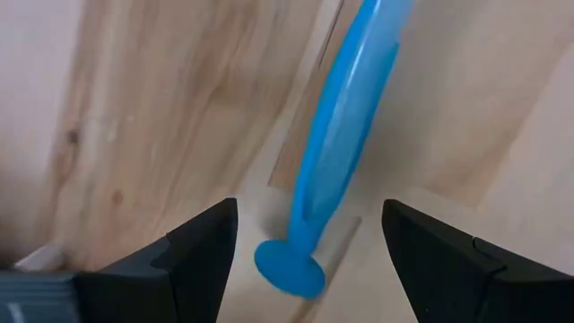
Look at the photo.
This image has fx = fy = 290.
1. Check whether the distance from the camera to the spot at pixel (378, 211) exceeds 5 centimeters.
yes
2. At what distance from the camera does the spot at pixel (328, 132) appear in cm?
9.3 centimeters
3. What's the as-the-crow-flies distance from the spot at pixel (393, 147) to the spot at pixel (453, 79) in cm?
3.5 centimeters
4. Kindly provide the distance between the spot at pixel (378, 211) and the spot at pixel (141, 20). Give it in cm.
12.3 centimeters
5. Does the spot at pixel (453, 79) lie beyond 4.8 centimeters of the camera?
yes
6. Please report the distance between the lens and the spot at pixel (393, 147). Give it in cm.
12.1 centimeters
